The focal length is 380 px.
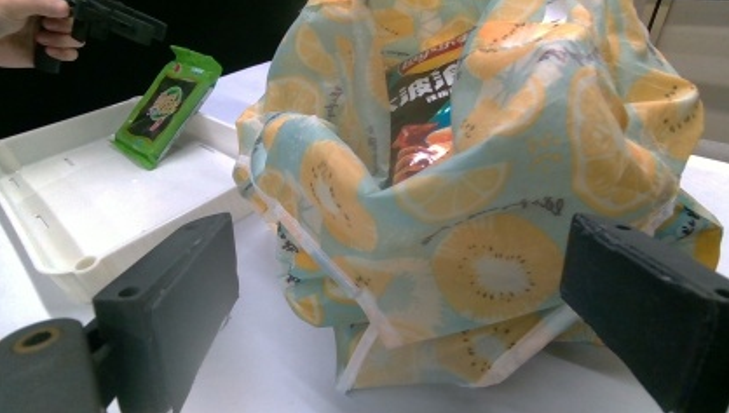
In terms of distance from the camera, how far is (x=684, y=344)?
6.1 centimetres

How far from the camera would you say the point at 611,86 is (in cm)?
13.5

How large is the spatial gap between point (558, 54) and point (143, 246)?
0.277 m

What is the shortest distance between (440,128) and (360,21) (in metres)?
0.072

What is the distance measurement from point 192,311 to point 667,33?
1.536m

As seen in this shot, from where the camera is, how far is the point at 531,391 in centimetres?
19.9

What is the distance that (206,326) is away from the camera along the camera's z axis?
0.255 ft

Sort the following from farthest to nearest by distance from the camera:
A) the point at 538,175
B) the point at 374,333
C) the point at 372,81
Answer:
the point at 372,81
the point at 374,333
the point at 538,175

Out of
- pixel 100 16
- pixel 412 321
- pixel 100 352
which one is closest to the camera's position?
pixel 100 352

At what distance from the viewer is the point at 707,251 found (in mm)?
171

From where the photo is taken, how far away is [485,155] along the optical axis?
0.120 metres

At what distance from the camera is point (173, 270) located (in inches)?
2.68

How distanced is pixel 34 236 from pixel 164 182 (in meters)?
0.117

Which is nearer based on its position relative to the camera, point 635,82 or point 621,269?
point 621,269

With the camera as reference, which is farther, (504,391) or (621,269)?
(504,391)

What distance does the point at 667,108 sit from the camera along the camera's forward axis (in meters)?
0.153

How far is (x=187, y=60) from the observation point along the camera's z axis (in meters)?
0.475

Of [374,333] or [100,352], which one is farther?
[374,333]

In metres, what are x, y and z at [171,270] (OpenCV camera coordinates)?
(-0.035, 0.012, 0.068)

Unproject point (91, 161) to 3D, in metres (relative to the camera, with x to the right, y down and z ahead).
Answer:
(-0.328, -0.055, 0.451)

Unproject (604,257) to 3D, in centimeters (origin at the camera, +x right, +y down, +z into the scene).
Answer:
(4.9, 1.0, 7.7)

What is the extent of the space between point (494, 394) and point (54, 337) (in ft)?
0.651

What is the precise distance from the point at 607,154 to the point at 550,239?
34mm
